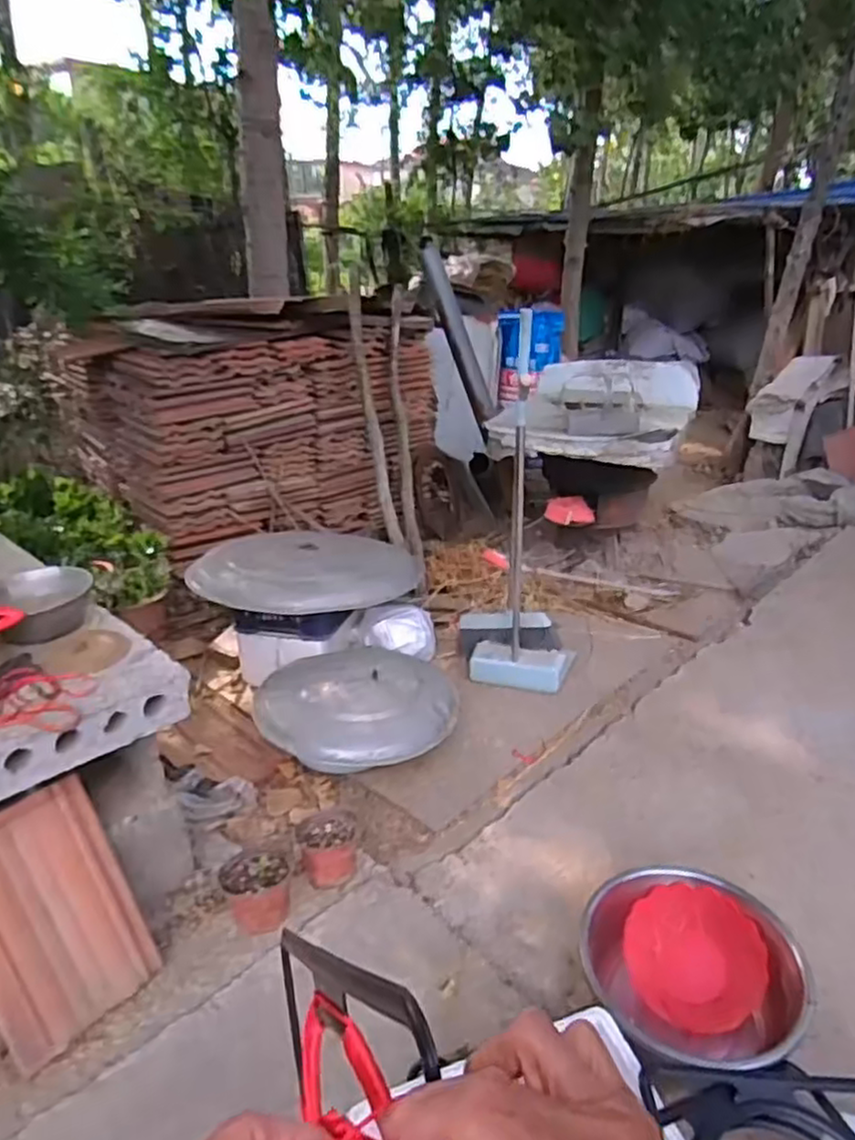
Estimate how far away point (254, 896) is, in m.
1.14
